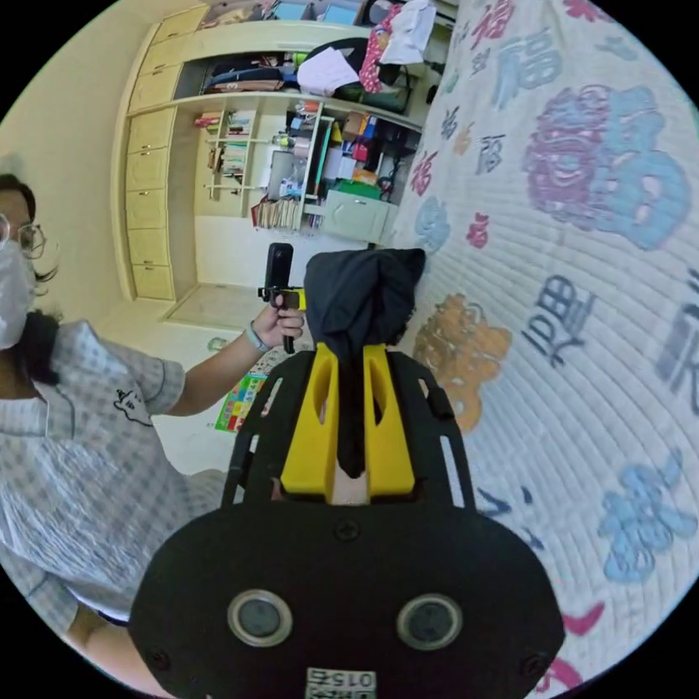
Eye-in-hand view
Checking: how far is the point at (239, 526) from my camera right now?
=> 0.04 meters
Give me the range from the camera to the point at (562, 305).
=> 0.16 meters
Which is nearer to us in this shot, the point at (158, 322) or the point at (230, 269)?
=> the point at (158, 322)
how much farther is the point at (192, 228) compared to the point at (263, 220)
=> 0.35 meters
